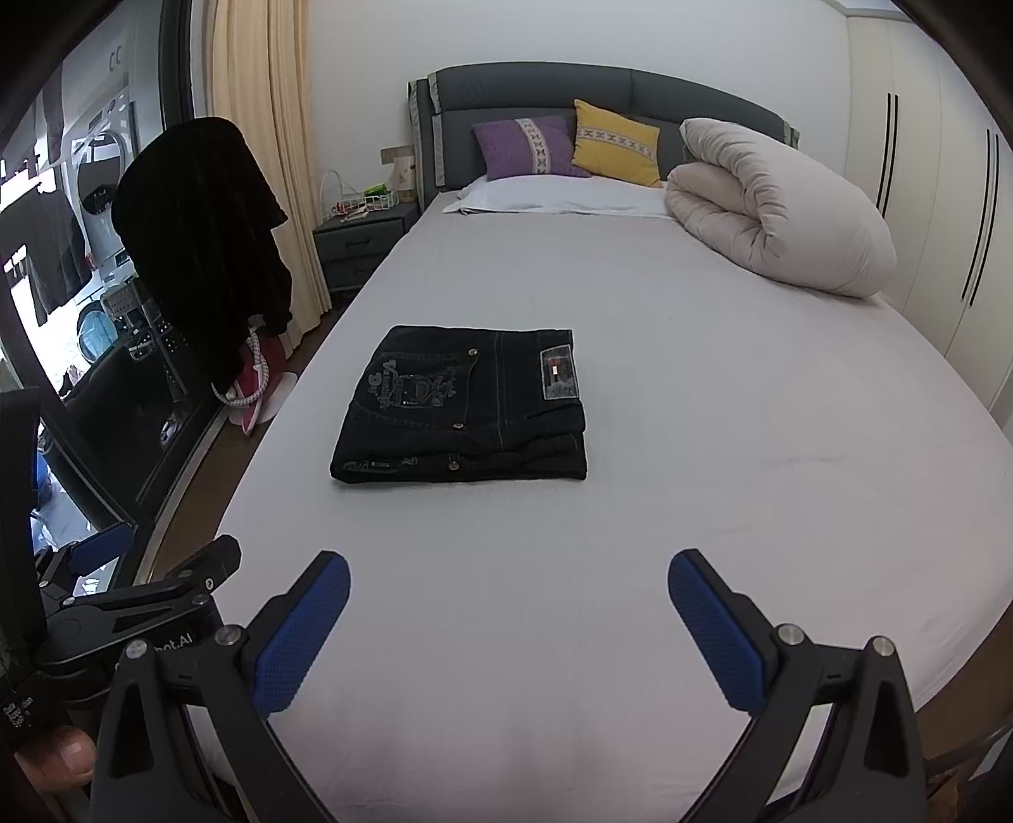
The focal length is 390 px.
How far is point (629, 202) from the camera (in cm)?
109.9
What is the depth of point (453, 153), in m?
1.395
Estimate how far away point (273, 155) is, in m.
1.036
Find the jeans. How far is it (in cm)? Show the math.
Pixel: (444, 404)
Opposite edges: (350, 404), (580, 402)
Apparent size = sqrt((580 - 350)^2 + (404 - 402)^2) = 230 px
True size ≈ 23.4 cm
Distance from the camera = focal length * true size / apparent size = 390 * 23.4 / 230 = 39.7 cm
